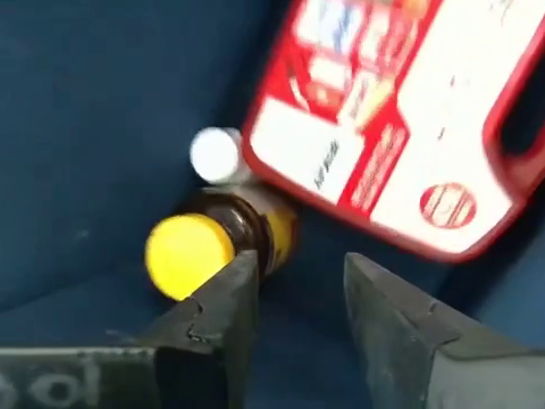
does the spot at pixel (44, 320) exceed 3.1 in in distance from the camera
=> Yes
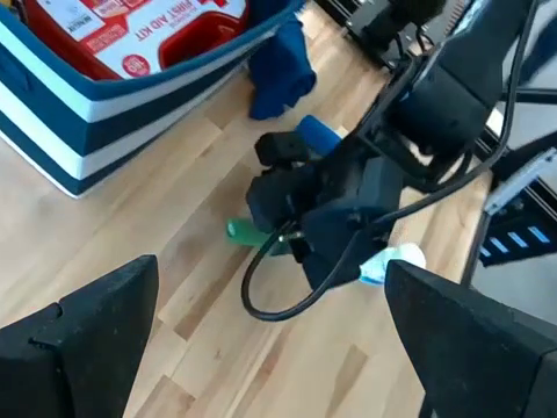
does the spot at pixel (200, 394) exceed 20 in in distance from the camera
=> No
